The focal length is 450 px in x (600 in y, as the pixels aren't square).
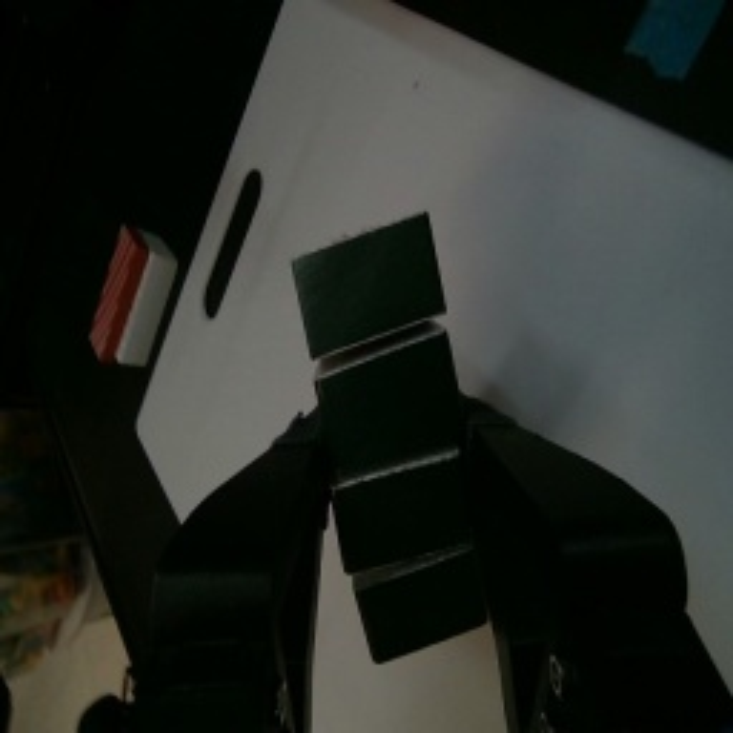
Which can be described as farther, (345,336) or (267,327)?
(267,327)

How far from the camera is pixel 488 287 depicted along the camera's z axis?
0.195m

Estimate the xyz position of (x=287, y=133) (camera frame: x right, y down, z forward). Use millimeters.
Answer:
(-50, -108, 275)

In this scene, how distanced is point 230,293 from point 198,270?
1.58 inches

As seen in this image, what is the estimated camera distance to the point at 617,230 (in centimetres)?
16.8

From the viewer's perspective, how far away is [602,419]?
6.49 inches

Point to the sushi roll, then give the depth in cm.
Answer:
(373, 287), 11.2 cm

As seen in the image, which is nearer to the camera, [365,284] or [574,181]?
[365,284]

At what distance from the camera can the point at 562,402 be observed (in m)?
0.174

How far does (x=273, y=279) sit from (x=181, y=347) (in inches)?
3.81

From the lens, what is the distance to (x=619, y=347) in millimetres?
164

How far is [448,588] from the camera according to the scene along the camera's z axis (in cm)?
11.6

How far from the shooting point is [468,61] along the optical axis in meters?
0.211

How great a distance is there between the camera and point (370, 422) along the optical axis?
0.374 feet

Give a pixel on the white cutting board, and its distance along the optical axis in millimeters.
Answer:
[545, 259], 182 millimeters

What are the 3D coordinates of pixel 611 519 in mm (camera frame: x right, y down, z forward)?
(41, 19, 75)

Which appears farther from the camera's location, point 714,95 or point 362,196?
point 362,196

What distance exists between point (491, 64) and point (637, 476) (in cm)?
14.6

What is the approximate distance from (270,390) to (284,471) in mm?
173
